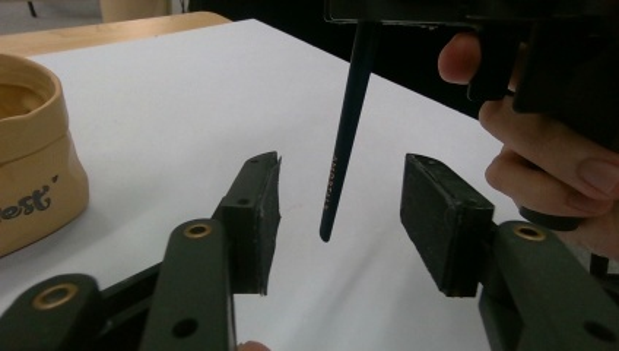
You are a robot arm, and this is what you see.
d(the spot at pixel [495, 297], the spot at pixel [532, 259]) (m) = 0.015
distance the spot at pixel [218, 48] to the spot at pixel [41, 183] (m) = 0.313
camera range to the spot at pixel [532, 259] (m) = 0.061
